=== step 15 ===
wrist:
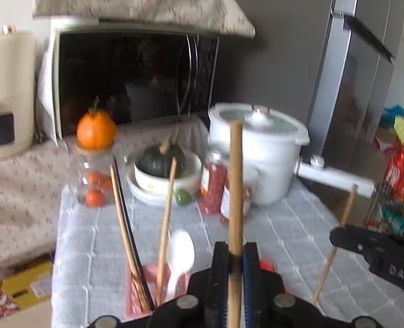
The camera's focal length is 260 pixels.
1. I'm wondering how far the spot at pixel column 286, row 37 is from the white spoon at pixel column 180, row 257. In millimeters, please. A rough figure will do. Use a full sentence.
Going straight from the white spoon at pixel column 180, row 257 to the spot at pixel column 286, row 37 covers 719 millimeters.
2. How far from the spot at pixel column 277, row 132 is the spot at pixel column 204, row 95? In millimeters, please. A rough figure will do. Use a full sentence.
The estimated distance from the spot at pixel column 277, row 132 to the spot at pixel column 204, row 95 is 294 millimeters.
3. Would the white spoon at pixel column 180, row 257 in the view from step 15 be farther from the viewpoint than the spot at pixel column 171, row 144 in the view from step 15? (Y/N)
N
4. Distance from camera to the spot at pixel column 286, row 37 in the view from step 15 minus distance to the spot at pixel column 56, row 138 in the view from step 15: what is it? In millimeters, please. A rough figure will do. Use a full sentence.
Seen from the camera, the spot at pixel column 286, row 37 in the view from step 15 lies further off than the spot at pixel column 56, row 138 in the view from step 15 by about 184 millimeters.
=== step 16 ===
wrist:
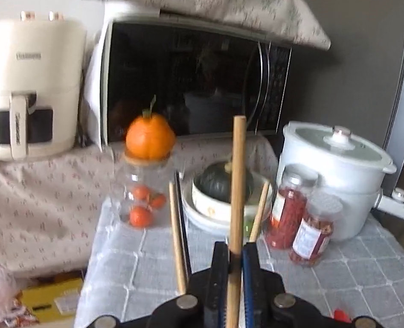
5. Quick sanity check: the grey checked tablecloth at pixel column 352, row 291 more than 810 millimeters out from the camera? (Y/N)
N
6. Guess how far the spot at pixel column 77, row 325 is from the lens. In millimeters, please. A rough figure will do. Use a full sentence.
The distance from the camera to the spot at pixel column 77, row 325 is 270 millimeters.
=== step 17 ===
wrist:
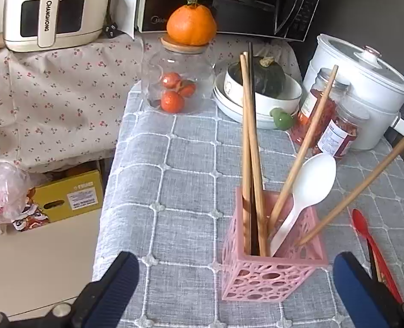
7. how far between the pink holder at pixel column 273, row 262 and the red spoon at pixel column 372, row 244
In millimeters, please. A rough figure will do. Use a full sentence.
The real-world distance between the pink holder at pixel column 273, row 262 and the red spoon at pixel column 372, row 244 is approximately 233 millimeters.
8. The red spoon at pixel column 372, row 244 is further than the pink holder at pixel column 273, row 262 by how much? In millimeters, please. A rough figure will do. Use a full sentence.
From the camera, the red spoon at pixel column 372, row 244 is more distant than the pink holder at pixel column 273, row 262 by 126 millimeters.
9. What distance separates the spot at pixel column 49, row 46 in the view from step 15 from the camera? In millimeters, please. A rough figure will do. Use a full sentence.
Seen from the camera, the spot at pixel column 49, row 46 in the view from step 15 lies at a depth of 470 millimeters.
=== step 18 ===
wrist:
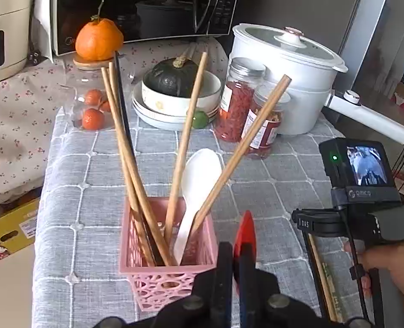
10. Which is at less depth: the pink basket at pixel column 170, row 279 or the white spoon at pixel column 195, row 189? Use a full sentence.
Between the pink basket at pixel column 170, row 279 and the white spoon at pixel column 195, row 189, the lens is nearest to the pink basket.
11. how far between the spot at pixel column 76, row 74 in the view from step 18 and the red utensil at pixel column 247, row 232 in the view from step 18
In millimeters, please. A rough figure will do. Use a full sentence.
The spot at pixel column 76, row 74 in the view from step 18 and the red utensil at pixel column 247, row 232 in the view from step 18 are 408 millimeters apart.
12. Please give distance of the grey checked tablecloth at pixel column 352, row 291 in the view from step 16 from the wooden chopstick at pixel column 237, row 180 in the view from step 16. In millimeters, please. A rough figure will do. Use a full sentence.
The vector from the grey checked tablecloth at pixel column 352, row 291 in the view from step 16 to the wooden chopstick at pixel column 237, row 180 in the view from step 16 has a length of 356 millimeters.
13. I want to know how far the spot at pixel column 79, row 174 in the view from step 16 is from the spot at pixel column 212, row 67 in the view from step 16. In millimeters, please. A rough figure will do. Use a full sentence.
Going straight from the spot at pixel column 79, row 174 in the view from step 16 to the spot at pixel column 212, row 67 in the view from step 16 covers 360 millimeters.
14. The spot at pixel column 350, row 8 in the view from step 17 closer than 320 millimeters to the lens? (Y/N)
N
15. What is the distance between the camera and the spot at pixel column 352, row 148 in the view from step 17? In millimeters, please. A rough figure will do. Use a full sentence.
The camera sees the spot at pixel column 352, row 148 in the view from step 17 at a depth of 473 millimeters.
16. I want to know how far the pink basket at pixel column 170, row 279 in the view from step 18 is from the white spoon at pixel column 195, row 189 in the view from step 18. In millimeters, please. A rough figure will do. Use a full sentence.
Between the pink basket at pixel column 170, row 279 in the view from step 18 and the white spoon at pixel column 195, row 189 in the view from step 18, the distance is 78 millimeters.
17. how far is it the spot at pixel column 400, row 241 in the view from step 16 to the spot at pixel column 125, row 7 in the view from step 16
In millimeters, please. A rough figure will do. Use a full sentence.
The estimated distance from the spot at pixel column 125, row 7 in the view from step 16 to the spot at pixel column 400, row 241 in the view from step 16 is 1319 millimeters.
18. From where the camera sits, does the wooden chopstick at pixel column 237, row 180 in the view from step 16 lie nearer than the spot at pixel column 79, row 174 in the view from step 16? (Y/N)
Y
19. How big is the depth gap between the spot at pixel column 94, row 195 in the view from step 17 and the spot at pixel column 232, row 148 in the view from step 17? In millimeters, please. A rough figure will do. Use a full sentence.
The additional distance from the camera to the spot at pixel column 94, row 195 in the view from step 17, beyond the spot at pixel column 232, row 148 in the view from step 17, is 198 millimeters.
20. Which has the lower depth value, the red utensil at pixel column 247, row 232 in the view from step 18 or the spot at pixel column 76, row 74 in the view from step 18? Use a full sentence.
Of the red utensil at pixel column 247, row 232 in the view from step 18 and the spot at pixel column 76, row 74 in the view from step 18, the lower depth value goes to the red utensil at pixel column 247, row 232 in the view from step 18.
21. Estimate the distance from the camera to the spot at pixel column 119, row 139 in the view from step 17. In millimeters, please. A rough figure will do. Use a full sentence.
The range from the camera to the spot at pixel column 119, row 139 in the view from step 17 is 428 millimeters.
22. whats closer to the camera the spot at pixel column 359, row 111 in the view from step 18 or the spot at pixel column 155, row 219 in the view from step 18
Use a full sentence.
Of the spot at pixel column 359, row 111 in the view from step 18 and the spot at pixel column 155, row 219 in the view from step 18, the one in front from the camera's view is the spot at pixel column 155, row 219 in the view from step 18.
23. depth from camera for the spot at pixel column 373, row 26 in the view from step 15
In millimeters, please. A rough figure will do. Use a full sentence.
The scene depth at the spot at pixel column 373, row 26 in the view from step 15 is 666 millimeters.
